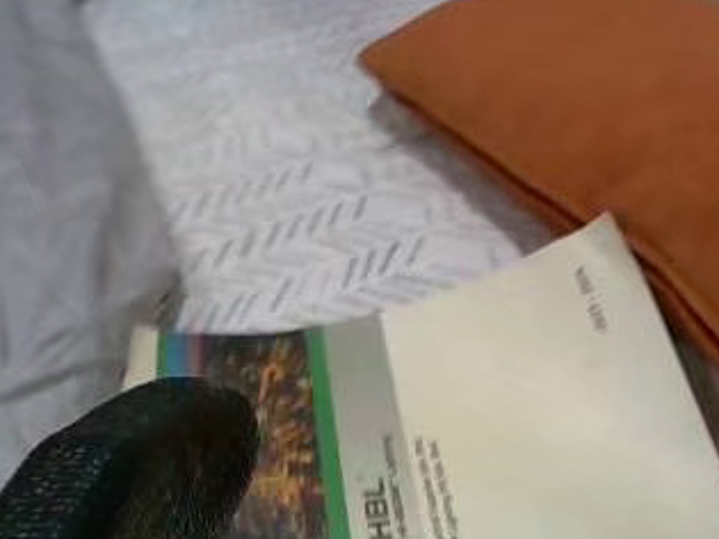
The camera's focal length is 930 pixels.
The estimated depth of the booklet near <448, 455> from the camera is 44 cm.
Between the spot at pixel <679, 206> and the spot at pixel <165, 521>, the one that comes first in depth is the spot at pixel <165, 521>.
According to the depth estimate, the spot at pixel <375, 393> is 48 cm from the camera.
